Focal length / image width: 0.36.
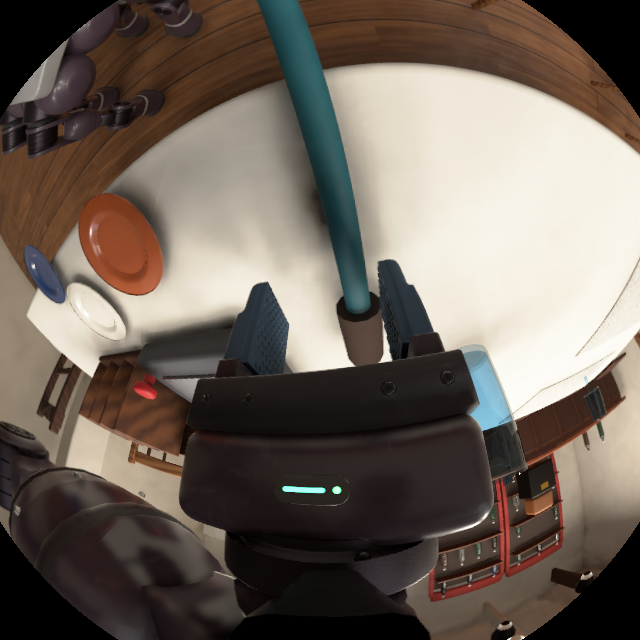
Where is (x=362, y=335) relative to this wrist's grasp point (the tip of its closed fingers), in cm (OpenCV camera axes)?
(2.6, 2.5, 3.2)

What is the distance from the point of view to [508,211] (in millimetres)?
111

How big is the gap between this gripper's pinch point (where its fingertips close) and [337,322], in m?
0.075

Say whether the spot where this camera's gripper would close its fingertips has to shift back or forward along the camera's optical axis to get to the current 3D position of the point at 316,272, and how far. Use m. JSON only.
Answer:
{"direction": "forward", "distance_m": 0.032}

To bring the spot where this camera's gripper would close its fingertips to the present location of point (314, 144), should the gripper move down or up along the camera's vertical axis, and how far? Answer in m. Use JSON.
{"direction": "up", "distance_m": 0.065}

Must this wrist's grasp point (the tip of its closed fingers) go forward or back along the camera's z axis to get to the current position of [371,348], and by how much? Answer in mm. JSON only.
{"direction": "forward", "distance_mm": 44}

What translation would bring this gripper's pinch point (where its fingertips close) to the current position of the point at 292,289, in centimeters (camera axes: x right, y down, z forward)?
(-2.6, -1.0, 4.4)

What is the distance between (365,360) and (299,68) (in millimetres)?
198

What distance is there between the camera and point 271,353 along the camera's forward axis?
111mm

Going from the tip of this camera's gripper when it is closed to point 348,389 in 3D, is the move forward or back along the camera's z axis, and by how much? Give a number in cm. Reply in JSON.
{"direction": "back", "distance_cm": 6.8}

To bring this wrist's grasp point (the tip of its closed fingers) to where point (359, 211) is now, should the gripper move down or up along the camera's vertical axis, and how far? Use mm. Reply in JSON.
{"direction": "up", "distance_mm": 52}

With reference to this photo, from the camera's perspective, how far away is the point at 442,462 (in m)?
0.042

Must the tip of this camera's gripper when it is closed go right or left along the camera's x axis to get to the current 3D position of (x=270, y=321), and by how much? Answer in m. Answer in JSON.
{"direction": "left", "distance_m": 0.031}

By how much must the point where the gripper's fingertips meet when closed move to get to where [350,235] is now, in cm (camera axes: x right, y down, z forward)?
(1.2, -3.1, -1.5)

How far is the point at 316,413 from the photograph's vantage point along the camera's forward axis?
6.0 centimetres

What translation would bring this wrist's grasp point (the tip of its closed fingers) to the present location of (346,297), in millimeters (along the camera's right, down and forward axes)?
(13, -1, 21)

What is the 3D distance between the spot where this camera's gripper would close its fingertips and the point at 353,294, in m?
0.022

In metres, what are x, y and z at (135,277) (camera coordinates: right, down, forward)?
(-0.160, -0.037, 0.150)
